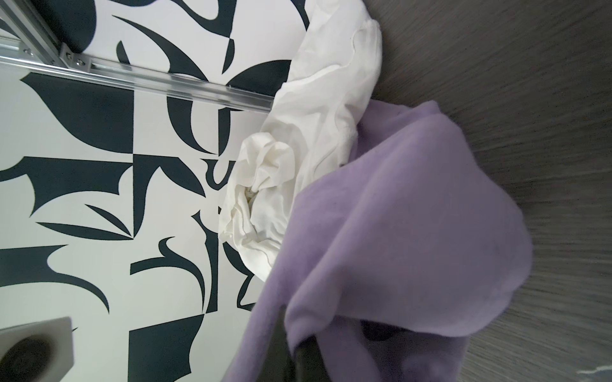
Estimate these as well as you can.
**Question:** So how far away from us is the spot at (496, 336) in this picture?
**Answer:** Roughly 143 mm

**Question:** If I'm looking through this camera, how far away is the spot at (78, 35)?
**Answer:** Roughly 360 mm

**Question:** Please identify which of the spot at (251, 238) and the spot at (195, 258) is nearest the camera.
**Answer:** The spot at (251, 238)

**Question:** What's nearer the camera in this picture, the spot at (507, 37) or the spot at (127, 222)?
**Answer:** The spot at (507, 37)

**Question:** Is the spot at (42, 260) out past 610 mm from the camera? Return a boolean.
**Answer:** False

